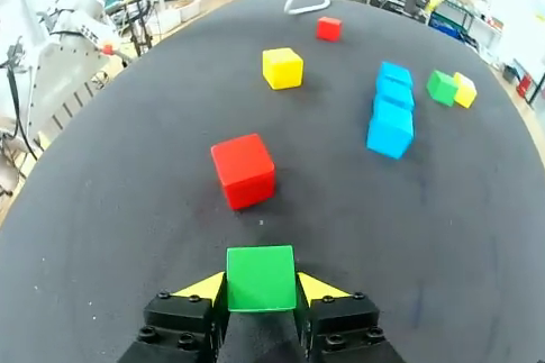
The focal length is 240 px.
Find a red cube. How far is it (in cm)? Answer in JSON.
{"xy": [242, 159], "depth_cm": 13.1}
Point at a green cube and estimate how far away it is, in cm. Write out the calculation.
Location: (259, 271)
Endpoints: (227, 280), (295, 278)
Size in the image = sqrt((295 - 227)^2 + (280 - 278)^2) = 68 px
True size ≈ 2.7 cm
Distance from the camera = focal length * true size / size in the image = 240 * 2.7 / 68 = 9.5 cm
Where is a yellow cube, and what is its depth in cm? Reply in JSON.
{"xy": [281, 63], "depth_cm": 19.5}
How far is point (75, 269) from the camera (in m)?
0.121
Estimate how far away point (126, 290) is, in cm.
11.8
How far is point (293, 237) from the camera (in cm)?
13.8
